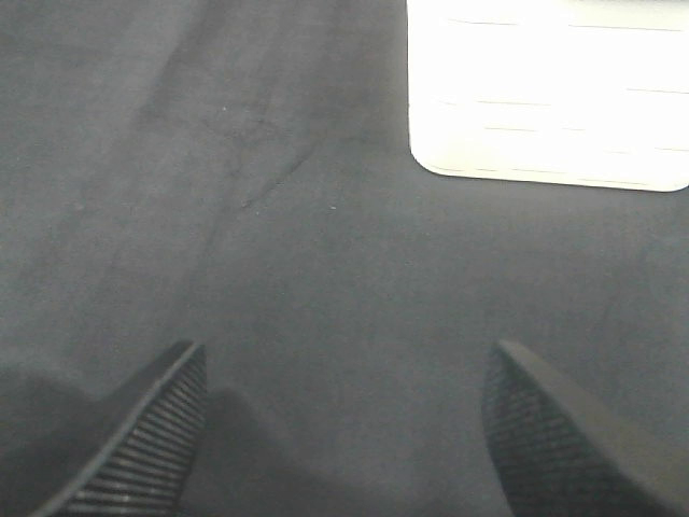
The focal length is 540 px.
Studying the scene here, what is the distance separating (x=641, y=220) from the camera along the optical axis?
0.39m

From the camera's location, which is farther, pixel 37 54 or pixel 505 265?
pixel 37 54

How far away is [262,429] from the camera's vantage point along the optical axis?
1.048 feet

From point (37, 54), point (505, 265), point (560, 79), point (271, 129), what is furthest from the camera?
point (37, 54)

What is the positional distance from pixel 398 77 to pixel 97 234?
28.6 centimetres

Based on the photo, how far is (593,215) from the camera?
0.39 meters

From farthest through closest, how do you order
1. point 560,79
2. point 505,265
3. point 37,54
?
point 37,54 → point 505,265 → point 560,79

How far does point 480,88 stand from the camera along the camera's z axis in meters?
0.34

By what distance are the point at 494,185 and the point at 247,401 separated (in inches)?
9.37

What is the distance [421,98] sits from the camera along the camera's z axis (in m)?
0.36

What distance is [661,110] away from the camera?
33.2cm

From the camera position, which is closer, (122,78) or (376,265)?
(376,265)

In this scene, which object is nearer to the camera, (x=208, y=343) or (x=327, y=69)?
(x=208, y=343)

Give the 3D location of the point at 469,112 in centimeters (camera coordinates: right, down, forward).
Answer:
(8.3, -8.4, 35.6)

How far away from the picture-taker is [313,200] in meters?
0.41

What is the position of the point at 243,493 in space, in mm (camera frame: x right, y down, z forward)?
(-56, 141, 301)

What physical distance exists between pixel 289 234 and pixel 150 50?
0.868 ft

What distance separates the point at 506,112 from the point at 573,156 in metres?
0.07

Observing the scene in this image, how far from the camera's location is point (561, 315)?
35.0 cm

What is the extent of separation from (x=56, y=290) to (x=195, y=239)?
9.9 cm

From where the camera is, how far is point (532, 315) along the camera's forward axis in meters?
0.35

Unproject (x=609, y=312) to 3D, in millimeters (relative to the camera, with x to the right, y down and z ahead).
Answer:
(171, 47, 350)

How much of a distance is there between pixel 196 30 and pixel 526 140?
0.35 m
